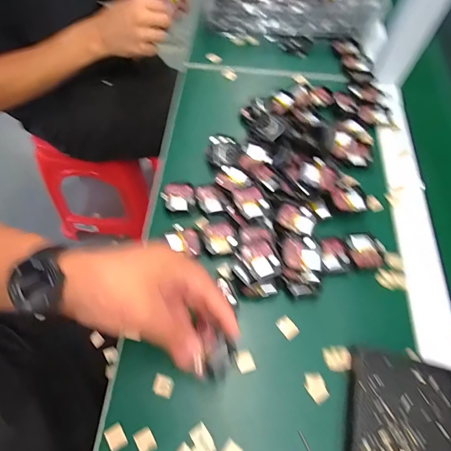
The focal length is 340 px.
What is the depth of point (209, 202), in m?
0.413
